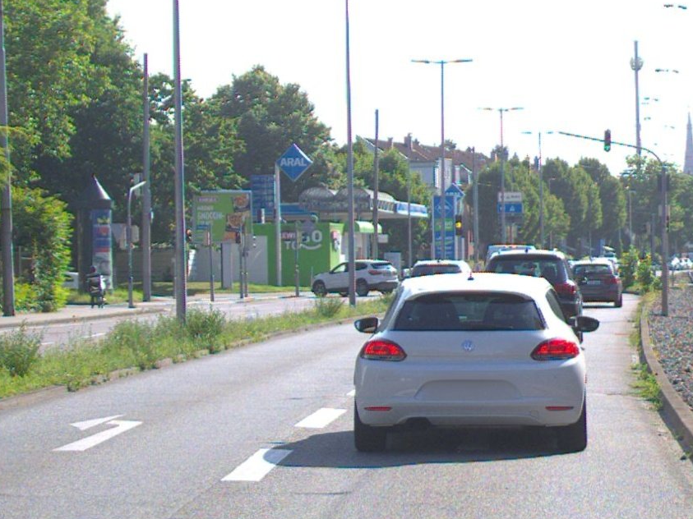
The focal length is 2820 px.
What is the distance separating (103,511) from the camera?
17399mm

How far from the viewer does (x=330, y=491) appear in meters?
18.8

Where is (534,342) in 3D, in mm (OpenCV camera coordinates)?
(1379, 608, 20596)

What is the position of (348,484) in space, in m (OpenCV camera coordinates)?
(0.01, 1.54, 19.44)

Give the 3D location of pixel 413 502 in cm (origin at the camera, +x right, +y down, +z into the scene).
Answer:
(42, 152, 1770)

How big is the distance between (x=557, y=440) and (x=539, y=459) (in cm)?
119

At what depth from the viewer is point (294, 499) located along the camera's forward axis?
59.3 feet

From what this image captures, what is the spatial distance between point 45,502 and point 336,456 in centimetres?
460

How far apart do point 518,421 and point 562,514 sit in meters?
3.38

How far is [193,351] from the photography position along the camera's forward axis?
4323 cm

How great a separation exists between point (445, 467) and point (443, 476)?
2.45ft

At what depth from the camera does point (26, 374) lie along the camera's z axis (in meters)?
30.2

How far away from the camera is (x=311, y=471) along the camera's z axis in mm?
20449

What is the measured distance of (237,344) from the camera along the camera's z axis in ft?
151

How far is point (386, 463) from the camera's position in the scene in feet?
68.1

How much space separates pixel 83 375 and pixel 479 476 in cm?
1443

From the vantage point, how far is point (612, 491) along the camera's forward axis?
61.6 ft
